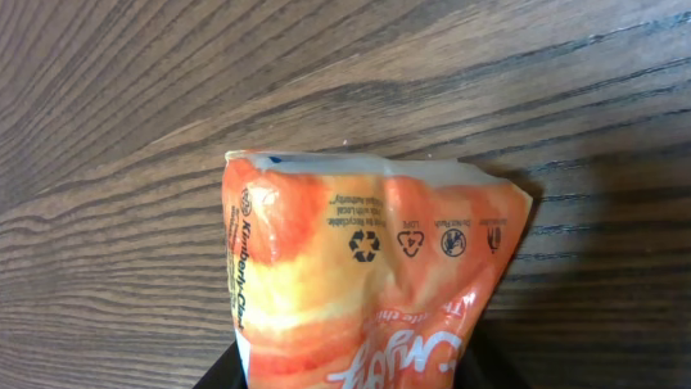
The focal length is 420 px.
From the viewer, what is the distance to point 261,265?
65 mm

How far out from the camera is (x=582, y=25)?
80 mm

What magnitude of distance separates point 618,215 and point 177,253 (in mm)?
137

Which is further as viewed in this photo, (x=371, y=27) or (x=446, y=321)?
(x=371, y=27)

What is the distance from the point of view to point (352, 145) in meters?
0.109

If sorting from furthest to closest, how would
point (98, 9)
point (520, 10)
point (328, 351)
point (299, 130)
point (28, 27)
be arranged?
point (28, 27), point (98, 9), point (299, 130), point (520, 10), point (328, 351)

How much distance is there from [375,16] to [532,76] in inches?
1.58

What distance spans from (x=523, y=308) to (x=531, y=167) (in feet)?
0.101

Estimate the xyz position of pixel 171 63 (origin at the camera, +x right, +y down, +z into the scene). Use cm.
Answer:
(-6.0, -4.5, 14.4)

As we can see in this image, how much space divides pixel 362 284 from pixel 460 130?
1.84 inches

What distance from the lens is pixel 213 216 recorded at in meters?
0.140

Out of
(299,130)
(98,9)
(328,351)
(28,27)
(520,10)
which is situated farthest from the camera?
(28,27)

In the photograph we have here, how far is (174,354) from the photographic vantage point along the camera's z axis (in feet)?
0.526

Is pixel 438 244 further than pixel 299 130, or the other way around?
pixel 299 130

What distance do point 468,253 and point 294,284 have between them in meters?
0.031

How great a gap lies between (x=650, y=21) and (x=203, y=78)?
118mm

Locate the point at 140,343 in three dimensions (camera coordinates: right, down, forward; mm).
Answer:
(-86, 62, 172)

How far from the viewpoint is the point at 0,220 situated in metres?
0.238

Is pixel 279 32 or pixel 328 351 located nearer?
pixel 328 351

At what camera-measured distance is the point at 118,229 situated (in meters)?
0.172

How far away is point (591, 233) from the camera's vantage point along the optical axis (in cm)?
8.2

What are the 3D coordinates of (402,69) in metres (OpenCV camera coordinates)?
(0.014, -0.030, 0.100)

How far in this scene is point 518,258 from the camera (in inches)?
3.54
